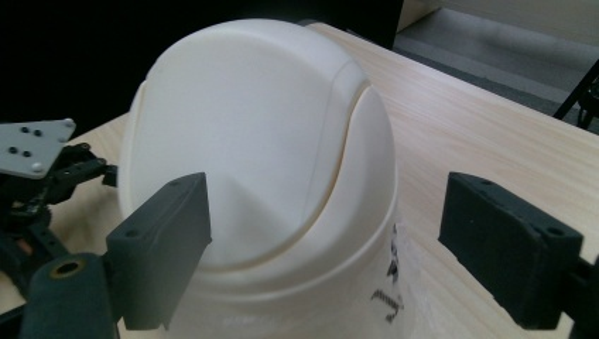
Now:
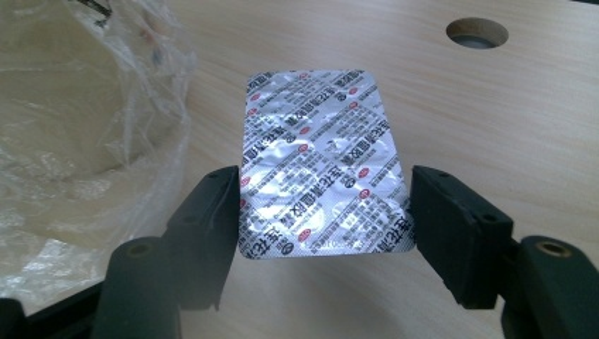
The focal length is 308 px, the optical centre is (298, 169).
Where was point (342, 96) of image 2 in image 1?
out of view
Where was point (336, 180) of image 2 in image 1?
out of view
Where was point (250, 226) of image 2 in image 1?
out of view
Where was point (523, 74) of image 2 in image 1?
out of view
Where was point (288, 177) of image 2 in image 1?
out of view
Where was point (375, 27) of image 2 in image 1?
[578, 219]
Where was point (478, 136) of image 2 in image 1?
out of view
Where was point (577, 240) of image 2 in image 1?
out of view
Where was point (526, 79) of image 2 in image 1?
out of view
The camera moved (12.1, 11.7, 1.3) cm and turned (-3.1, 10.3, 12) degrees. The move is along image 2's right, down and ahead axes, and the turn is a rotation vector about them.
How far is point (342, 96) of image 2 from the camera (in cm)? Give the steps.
Match in image 1: out of view, so can't triangulate
Depth ≈ 12.2 cm
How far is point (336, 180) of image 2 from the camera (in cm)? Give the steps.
Match in image 1: out of view, so can't triangulate
Depth ≈ 9.3 cm
